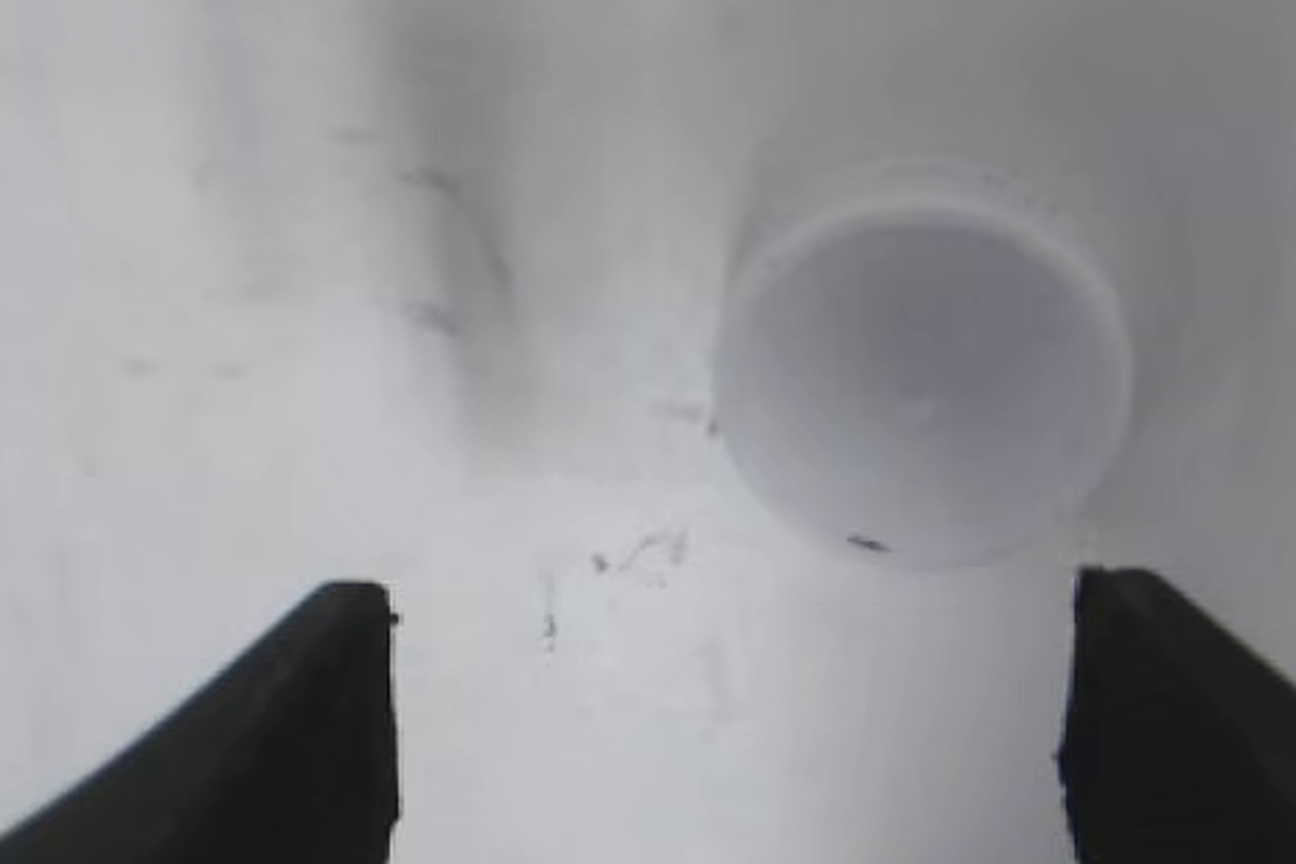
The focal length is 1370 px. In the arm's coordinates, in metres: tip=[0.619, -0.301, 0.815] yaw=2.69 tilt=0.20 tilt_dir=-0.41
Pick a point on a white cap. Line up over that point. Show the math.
White cap: pixel (924, 374)
Where the gripper would land: (779, 529)
Error right in the image ≈ 0.015 m
Error up in the image ≈ 0.022 m
Image right, in the arm's axes = (cos(yaw), sin(yaw)) = (cos(2.69), sin(2.69)) = (-0.900, 0.436)
Image up, in the arm's axes = (-sin(yaw), cos(yaw)) = (-0.436, -0.900)
Move = error right × image right + error up × image up = 0.015 × (-0.900, 0.436) + 0.022 × (-0.436, -0.900) = (-0.023, -0.013) m
New position = tip + move = (0.619, -0.301) + (-0.023, -0.013) = (0.596, -0.314) m
Length of the move = √((-0.023)² + (-0.013)²) = 0.026 m
Lined up before moving (within 0.02 m)? 0.026 ≥ 0.02, so no
